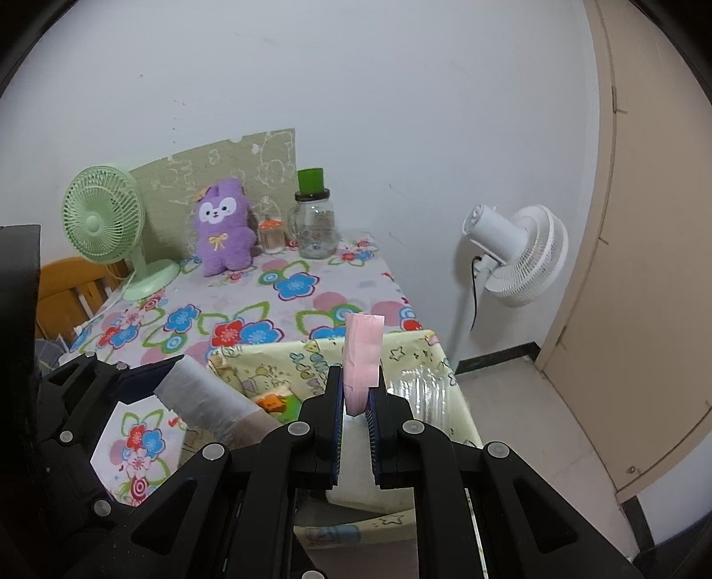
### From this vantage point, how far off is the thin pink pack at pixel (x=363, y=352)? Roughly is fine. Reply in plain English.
In camera coordinates, the thin pink pack at pixel (x=363, y=352) has a depth of 0.10 m.

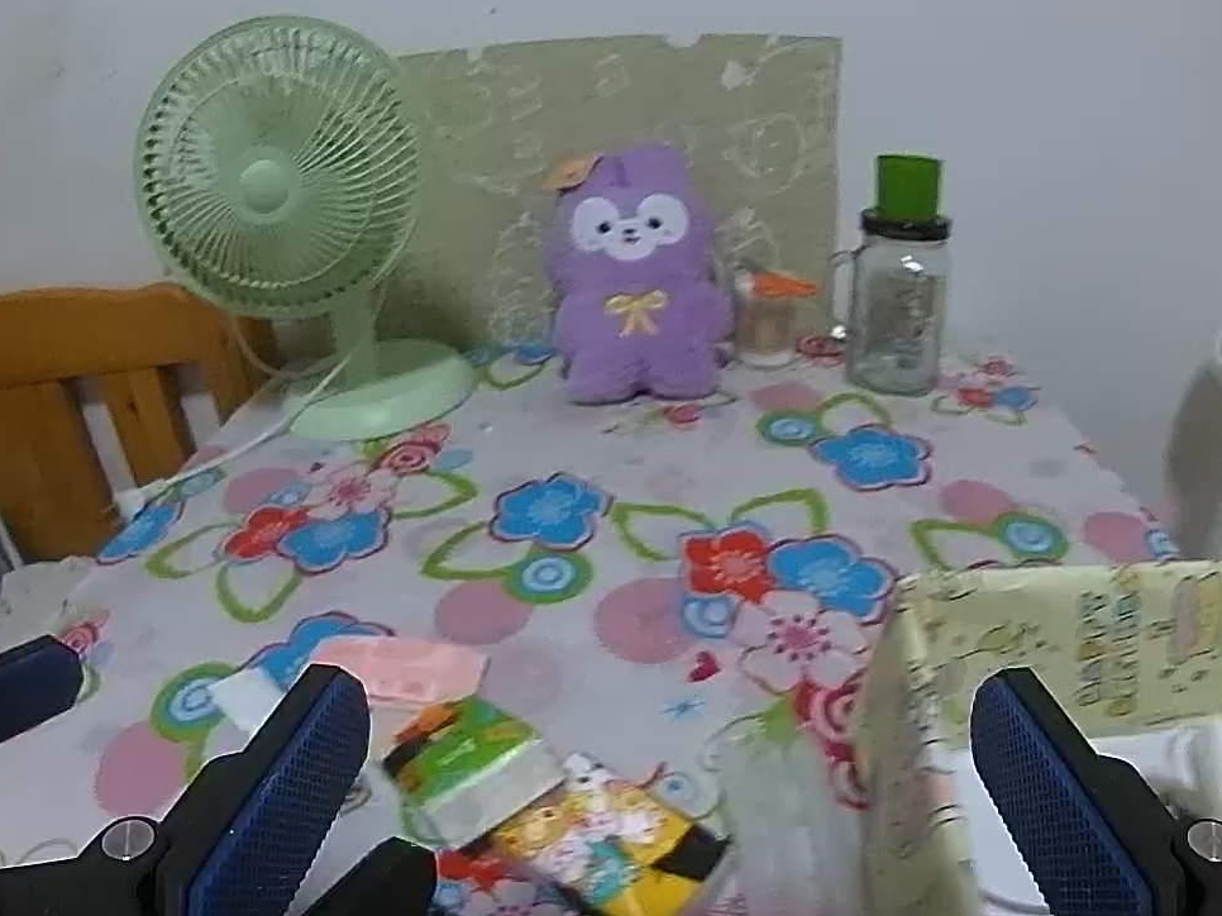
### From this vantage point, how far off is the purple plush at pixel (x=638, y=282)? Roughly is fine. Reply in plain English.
In camera coordinates, the purple plush at pixel (x=638, y=282) has a depth of 0.59 m.

